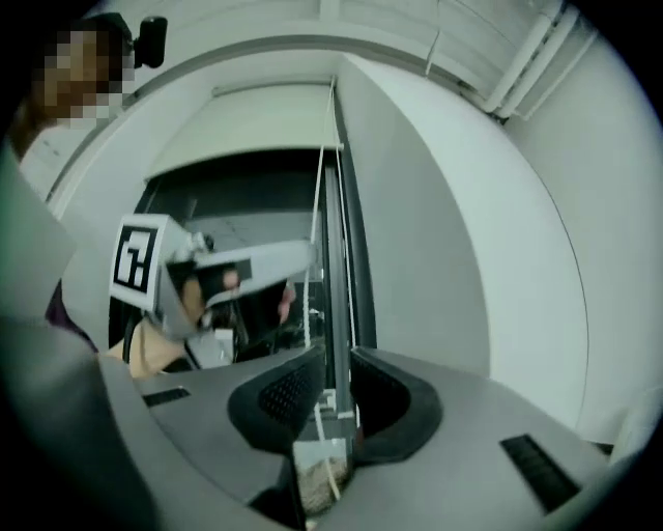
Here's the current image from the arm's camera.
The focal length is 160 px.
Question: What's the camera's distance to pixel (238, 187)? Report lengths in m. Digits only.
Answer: 0.448

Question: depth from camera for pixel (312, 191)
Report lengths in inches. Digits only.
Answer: 18.0

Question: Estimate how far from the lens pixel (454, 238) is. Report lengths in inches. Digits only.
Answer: 4.9

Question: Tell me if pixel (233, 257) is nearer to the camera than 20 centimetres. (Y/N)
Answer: Y.

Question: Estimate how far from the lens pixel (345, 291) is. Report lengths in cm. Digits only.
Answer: 35.4

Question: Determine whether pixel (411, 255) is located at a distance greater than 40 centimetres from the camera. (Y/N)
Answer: N.

